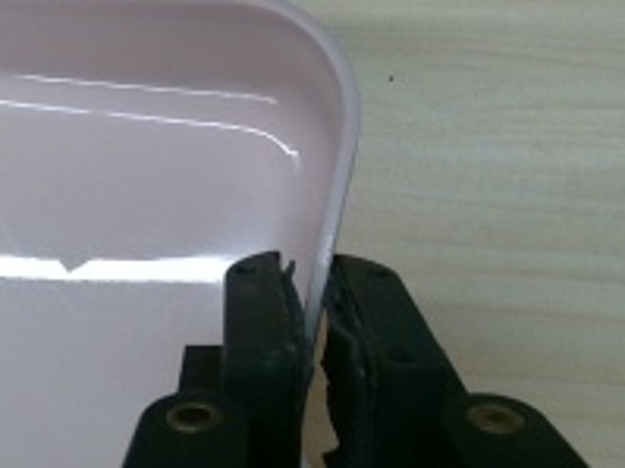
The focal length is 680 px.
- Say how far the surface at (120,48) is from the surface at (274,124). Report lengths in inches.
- Best guess: 1.6 in.
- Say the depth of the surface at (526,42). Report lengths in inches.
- The surface at (526,42) sits about 8.5 in away.
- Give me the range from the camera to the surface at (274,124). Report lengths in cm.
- The depth is 16.2 cm.
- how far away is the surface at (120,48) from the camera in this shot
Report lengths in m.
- Somewhere near 0.158 m.
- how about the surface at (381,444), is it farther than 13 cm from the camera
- No
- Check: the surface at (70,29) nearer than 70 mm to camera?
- No
